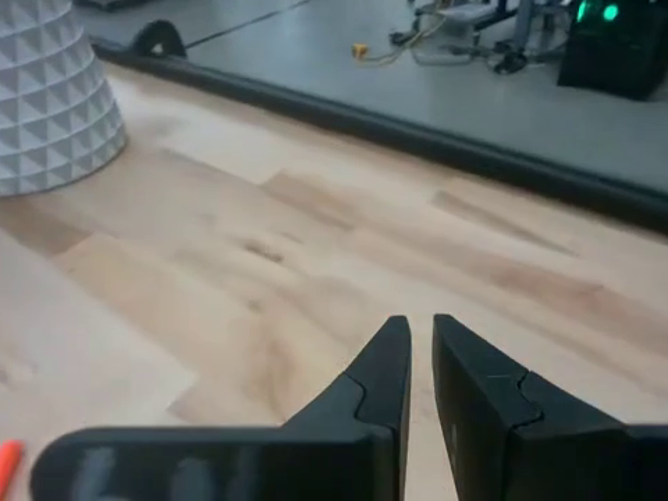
**Question:** So how far away from us is the spot at x=441, y=61 in this picture?
a: 9.1 ft
b: 34.3 ft
c: 4.7 ft
d: 17.7 ft
**Answer:** a

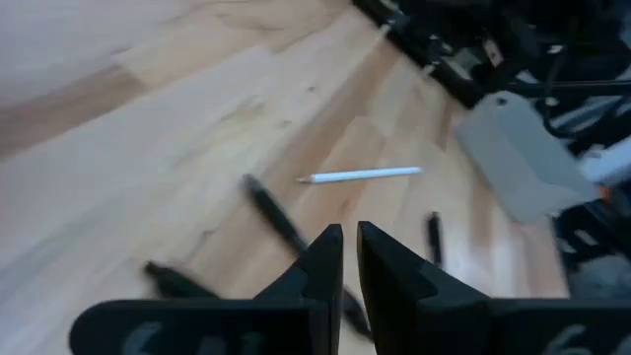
**Question:** So how far away from us is the spot at x=492, y=72 in this picture?
a: 1.0 ft
b: 0.3 ft
c: 0.5 ft
**Answer:** a

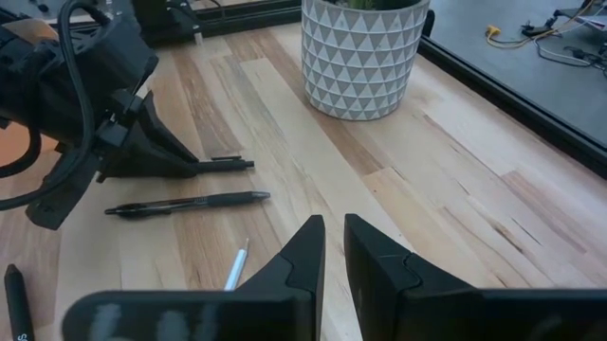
**Question:** So how far away from us is the spot at x=557, y=217 in this picture?
a: 1.5 ft
b: 0.9 ft
**Answer:** b

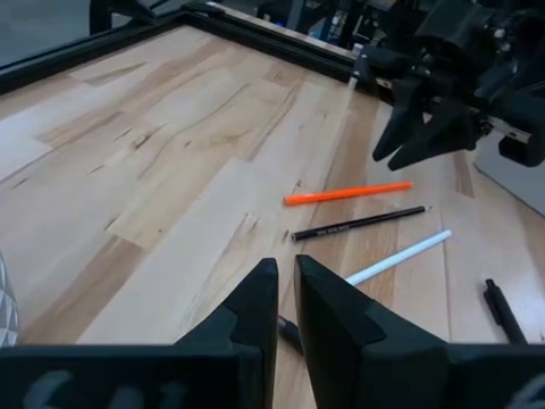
**Question:** So how far away from us is the spot at x=466, y=133 in this picture?
a: 1.1 ft
b: 0.7 ft
**Answer:** a

